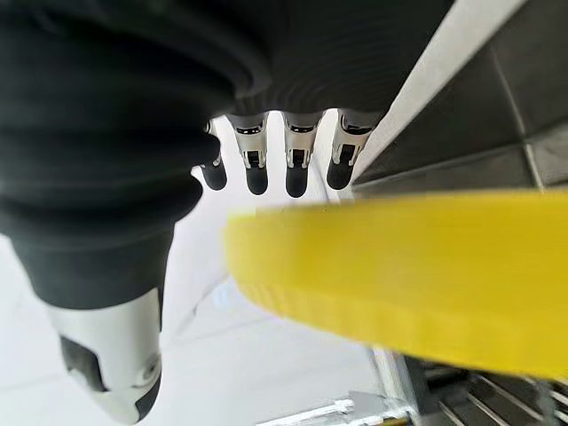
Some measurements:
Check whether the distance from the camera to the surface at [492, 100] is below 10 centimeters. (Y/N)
N
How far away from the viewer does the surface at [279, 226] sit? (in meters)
I'd estimate 0.135 meters.
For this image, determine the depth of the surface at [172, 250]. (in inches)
20.0 inches from the camera.
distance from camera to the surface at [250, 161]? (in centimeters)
The camera is 15.7 centimeters from the surface at [250, 161].
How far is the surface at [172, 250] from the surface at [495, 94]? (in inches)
About 18.9 inches apart.
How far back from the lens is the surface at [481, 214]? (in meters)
The camera is 0.095 meters from the surface at [481, 214].
